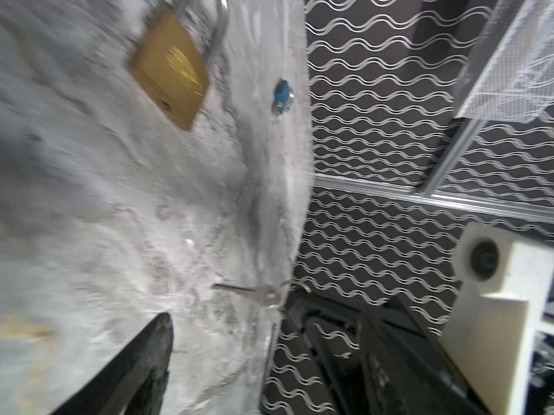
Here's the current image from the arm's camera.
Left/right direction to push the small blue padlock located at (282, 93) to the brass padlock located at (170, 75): left.
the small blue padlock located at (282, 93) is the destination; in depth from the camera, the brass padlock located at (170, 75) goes farther
